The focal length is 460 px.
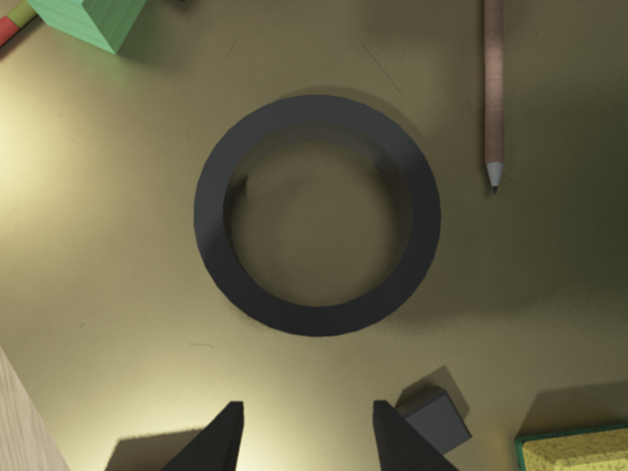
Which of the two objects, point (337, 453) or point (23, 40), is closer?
point (337, 453)

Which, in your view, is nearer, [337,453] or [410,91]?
[337,453]

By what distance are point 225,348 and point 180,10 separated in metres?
0.161

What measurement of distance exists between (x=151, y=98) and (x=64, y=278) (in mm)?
90

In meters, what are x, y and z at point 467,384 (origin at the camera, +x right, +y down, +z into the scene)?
(0.066, 0.064, 0.200)

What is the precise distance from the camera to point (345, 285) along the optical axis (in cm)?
20.5

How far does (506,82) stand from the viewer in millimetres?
224

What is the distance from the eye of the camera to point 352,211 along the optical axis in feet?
0.691

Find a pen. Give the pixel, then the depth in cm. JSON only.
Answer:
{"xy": [494, 91], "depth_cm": 21.5}

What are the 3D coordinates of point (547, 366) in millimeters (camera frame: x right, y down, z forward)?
(102, 57, 203)

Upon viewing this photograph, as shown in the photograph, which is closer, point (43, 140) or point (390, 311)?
point (390, 311)

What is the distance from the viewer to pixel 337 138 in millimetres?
208

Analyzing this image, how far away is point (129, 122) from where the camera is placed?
21.4 cm

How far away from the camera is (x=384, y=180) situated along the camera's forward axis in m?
0.214

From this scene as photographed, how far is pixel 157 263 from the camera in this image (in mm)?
203

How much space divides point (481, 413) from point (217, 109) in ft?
0.587

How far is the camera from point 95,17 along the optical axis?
0.195 meters

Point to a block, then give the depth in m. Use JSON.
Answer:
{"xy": [436, 419], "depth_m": 0.182}

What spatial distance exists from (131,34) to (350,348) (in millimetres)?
178
